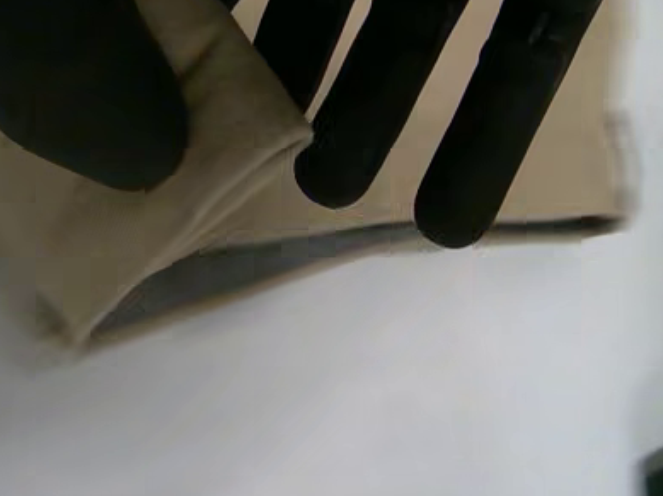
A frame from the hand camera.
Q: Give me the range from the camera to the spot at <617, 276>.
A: 366 mm from the camera.
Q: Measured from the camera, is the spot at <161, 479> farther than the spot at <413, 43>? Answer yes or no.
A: yes
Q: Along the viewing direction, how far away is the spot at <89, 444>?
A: Its depth is about 186 mm.
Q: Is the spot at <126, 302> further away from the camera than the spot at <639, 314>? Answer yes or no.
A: no
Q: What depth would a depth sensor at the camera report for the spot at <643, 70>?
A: The camera is 428 mm from the spot at <643, 70>.
